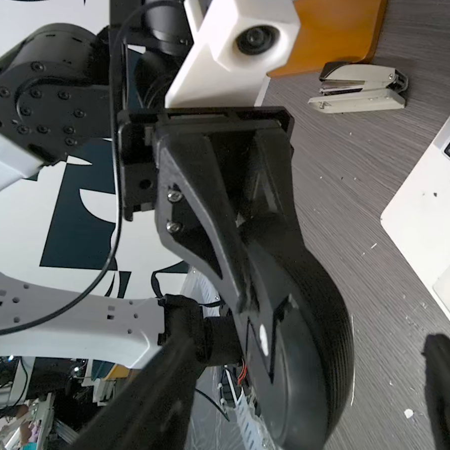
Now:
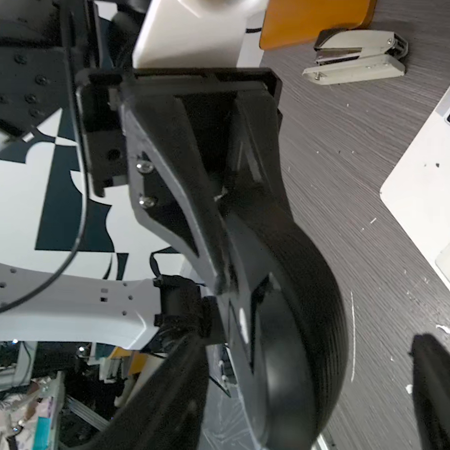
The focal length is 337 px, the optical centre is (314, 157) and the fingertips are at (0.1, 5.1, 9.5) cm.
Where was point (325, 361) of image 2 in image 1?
[338, 374]
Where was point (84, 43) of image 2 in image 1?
[118, 81]
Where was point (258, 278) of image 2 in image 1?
[278, 298]
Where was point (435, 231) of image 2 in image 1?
[433, 258]
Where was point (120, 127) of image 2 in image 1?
[153, 160]
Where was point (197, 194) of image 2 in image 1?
[222, 222]
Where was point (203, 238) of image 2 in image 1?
[228, 261]
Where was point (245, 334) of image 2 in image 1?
[265, 348]
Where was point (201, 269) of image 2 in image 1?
[223, 289]
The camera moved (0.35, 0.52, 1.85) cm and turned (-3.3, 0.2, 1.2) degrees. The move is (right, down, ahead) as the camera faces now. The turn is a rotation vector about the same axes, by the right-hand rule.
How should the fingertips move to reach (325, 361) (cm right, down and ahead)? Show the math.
Match in image 1: (338, 374)
Lens distortion: small, but non-square pixels can throw off triangulation
Estimated depth ≈ 9.2 cm
Right of the camera ≈ 0.3 cm
Down from the camera ≈ 5.2 cm
Offset = (right, down, depth) − fingertips = (0.3, 5.2, 9.2) − (0.1, 5.1, 9.5) = (0.2, 0.1, -0.3) cm
Would closing now pinch that exact spot? yes
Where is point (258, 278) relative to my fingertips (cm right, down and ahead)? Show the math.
Match in image 1: (278, 298)
Lens distortion: small, but non-square pixels can throw off triangulation
Estimated depth ≈ 10.4 cm
Right of the camera ≈ -1.7 cm
Down from the camera ≈ 3.5 cm
Offset = (right, down, depth) − fingertips = (-1.7, 3.5, 10.4) − (0.1, 5.1, 9.5) = (-1.8, -1.6, 0.9) cm
Would closing now pinch that exact spot? maybe
